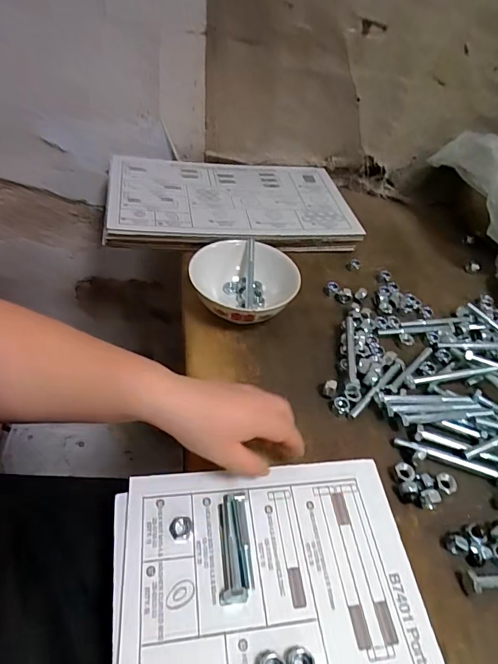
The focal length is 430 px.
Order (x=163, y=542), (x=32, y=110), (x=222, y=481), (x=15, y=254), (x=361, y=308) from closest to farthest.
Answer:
(x=163, y=542)
(x=222, y=481)
(x=361, y=308)
(x=32, y=110)
(x=15, y=254)

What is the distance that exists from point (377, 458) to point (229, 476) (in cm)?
15.3

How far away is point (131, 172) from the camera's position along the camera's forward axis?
0.698 metres

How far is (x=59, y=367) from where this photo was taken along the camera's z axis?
0.320m

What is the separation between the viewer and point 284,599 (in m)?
0.318

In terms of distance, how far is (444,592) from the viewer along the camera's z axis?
0.345m

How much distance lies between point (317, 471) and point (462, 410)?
187mm

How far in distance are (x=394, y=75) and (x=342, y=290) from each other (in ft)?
1.396

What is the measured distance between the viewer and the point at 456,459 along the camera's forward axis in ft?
1.397

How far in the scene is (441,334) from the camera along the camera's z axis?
560 millimetres

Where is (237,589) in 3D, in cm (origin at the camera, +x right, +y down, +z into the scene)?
(-0.8, 18.5, 30.8)

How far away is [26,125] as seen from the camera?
68.5cm

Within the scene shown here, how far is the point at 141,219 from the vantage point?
0.611 m

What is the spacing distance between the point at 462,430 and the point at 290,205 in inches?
17.05

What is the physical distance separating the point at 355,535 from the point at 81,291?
813 millimetres

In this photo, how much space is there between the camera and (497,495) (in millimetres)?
410

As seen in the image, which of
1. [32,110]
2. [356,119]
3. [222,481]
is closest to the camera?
[222,481]

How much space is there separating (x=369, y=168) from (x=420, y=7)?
25.0 centimetres

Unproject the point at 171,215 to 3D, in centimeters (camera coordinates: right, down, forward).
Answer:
(-11.3, -17.0, 62.5)

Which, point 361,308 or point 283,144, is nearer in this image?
point 361,308

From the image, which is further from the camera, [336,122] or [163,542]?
[336,122]

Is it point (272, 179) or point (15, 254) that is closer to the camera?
point (272, 179)

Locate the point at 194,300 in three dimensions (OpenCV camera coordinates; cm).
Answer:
(-6.9, -4.0, 53.7)
